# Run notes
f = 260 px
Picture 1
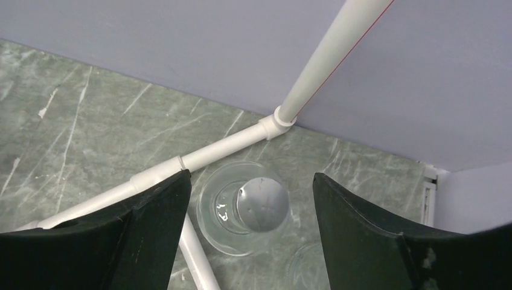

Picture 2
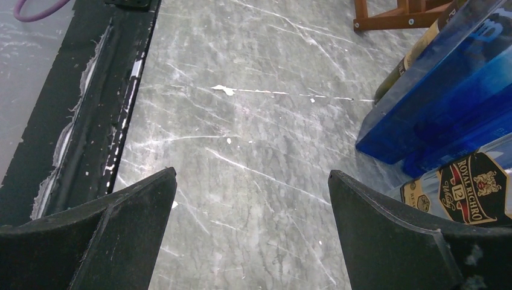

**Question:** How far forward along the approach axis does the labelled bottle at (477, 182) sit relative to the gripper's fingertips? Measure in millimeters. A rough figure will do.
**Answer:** 30 mm

